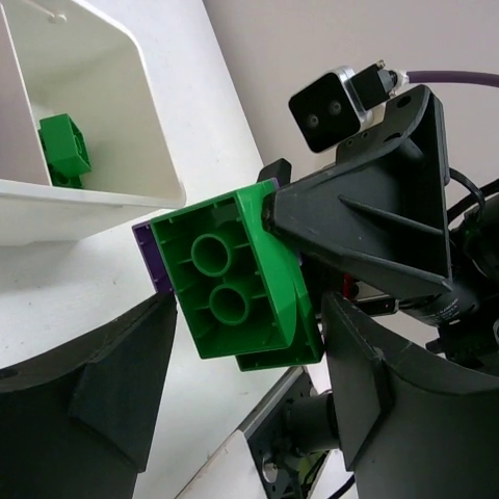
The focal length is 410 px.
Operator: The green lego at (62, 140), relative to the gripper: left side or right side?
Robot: Left!
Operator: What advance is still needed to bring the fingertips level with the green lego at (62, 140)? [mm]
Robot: About 147 millimetres along the axis.
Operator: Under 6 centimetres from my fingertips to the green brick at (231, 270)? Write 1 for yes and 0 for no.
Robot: 1
